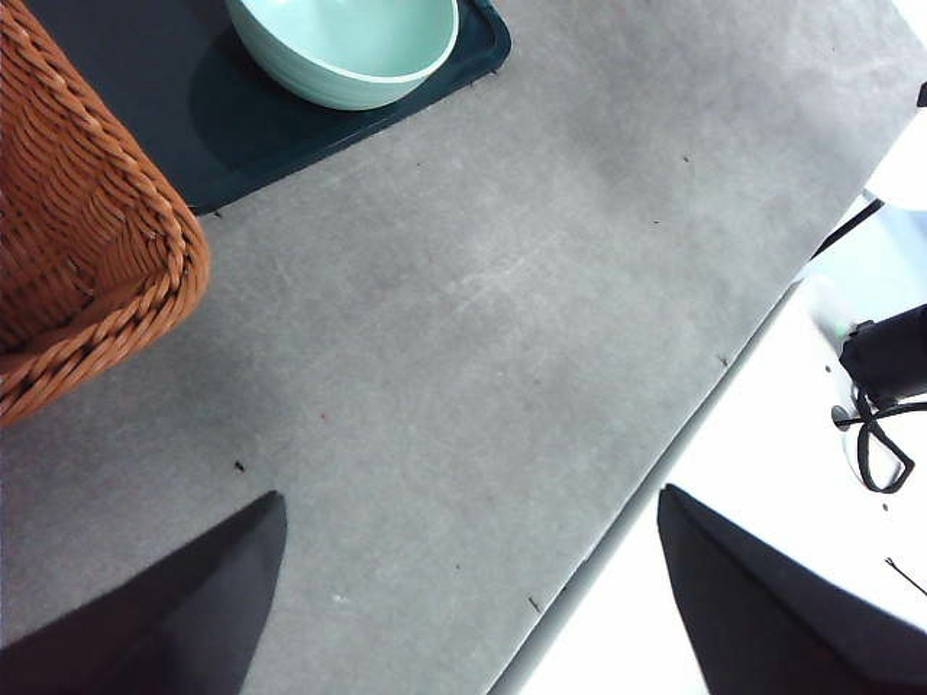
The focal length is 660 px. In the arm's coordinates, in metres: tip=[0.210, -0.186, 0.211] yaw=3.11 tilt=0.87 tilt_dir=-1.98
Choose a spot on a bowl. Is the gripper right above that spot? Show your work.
Bowl: at (345, 54)
Going straight down, the gripper lands at: (298, 590)
Error right in the picture ~ -0.008 m (measured parallel to the ground, though from here the point appears right of the landing spot)
Error up in the picture ~ 0.289 m
Picture right, in the arm's axes = (cos(yaw), sin(yaw)) = (cos(3.11), sin(3.11)) = (-1.000, 0.032)
Picture up, in the arm's axes = (-sin(yaw), cos(yaw)) = (-0.032, -1.000)
Move = error right * picture right + error up * picture up = -0.008 * (-1.000, 0.032) + 0.289 * (-0.032, -1.000) = (-0.001, -0.289) m
Target = tip + move = (0.210, -0.186) + (-0.001, -0.289) = (0.209, -0.475) m
Length of the move = sqrt((-0.001)**2 + (-0.289)**2) = 0.289 m
Lined up (within 0.02 m)? 0.289 >= 0.02, so no
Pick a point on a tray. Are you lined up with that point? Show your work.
Tray: at (168, 65)
Going straight down, the gripper lands at: (298, 590)
Error right in the picture ~ -0.094 m
Error up in the picture ~ 0.241 m
Picture right, in the arm's axes = (cos(yaw), sin(yaw)) = (cos(3.11), sin(3.11)) = (-1.000, 0.032)
Picture up, in the arm's axes = (-sin(yaw), cos(yaw)) = (-0.032, -1.000)
Move = error right * picture right + error up * picture up = -0.094 * (-1.000, 0.032) + 0.241 * (-0.032, -1.000) = (0.086, -0.244) m
Target = tip + move = (0.210, -0.186) + (0.086, -0.244) = (0.296, -0.430) m
Length of the move = sqrt(0.086**2 + (-0.244)**2) = 0.259 m
Lined up (within 0.02 m)? 0.259 >= 0.02, so no
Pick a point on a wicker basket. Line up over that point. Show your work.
Wicker basket: at (105, 252)
Going straight down, the gripper lands at: (298, 590)
Error right in the picture ~ -0.096 m
Error up in the picture ~ 0.121 m
Picture right, in the arm's axes = (cos(yaw), sin(yaw)) = (cos(3.11), sin(3.11)) = (-1.000, 0.032)
Picture up, in the arm's axes = (-sin(yaw), cos(yaw)) = (-0.032, -1.000)
Move = error right * picture right + error up * picture up = -0.096 * (-1.000, 0.032) + 0.121 * (-0.032, -1.000) = (0.092, -0.124) m
Target = tip + move = (0.210, -0.186) + (0.092, -0.124) = (0.302, -0.310) m
Length of the move = sqrt(0.092**2 + (-0.124)**2) = 0.154 m
Lined up before moving (within 0.02 m)? 0.154 >= 0.02, so no
